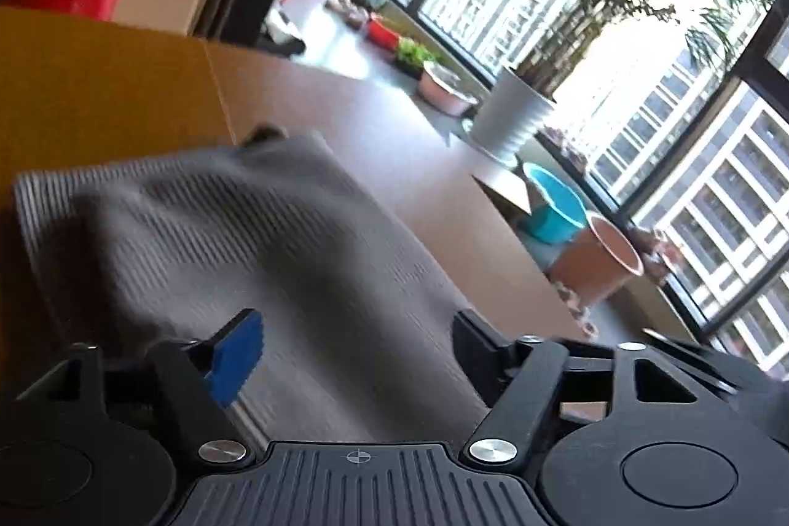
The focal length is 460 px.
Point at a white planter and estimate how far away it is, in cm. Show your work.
Pixel: (514, 112)
Edges: (484, 102), (531, 136)
Size in pixels = sqrt((531 - 484)^2 + (136 - 102)^2) = 58 px
Physical size ≈ 26.0 cm
Distance from the camera = focal length * physical size / size in pixels = 460 * 26.0 / 58 = 206.2 cm
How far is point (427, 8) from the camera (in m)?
2.974
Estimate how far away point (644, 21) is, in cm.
169.1
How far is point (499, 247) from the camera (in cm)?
40.7
